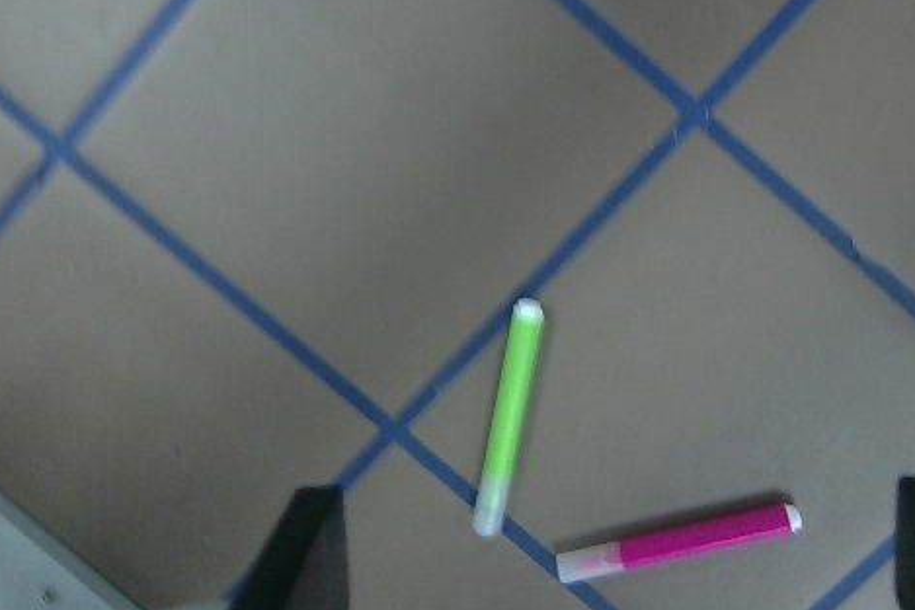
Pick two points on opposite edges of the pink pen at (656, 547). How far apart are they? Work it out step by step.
True size ≈ 13.2 cm
Endpoints: (559, 570), (799, 516)
Size in pixels = √((799 − 559)² + (570 − 516)²) = 246 px
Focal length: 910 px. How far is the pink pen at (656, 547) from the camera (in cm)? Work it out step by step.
Distance from the camera = focal length × true size ÷ size in pixels = 910 × 13.2 ÷ 246 = 48.8 cm
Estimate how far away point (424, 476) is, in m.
0.501
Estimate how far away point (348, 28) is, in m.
0.467
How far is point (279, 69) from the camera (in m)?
0.473
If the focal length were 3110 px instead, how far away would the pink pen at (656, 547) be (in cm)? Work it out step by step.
Distance from the camera = focal length × true size ÷ size in pixels = 3110 × 13.2 ÷ 246 = 166.9 cm
